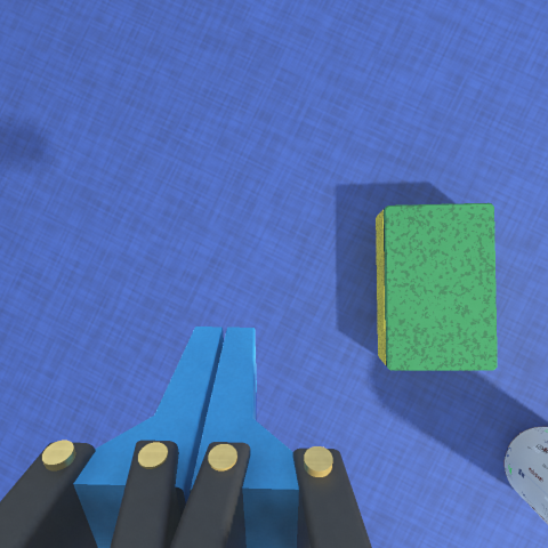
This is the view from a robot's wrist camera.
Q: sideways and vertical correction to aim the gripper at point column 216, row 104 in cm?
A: left: 4.3, up: 2.3
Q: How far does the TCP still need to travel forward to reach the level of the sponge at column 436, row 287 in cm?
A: 14.7
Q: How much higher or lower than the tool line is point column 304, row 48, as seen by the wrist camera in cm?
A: up: 5.9
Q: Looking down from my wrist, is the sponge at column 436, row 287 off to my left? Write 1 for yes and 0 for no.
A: 0
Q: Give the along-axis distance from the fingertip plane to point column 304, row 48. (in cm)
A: 27.4
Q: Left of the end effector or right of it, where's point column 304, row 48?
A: right
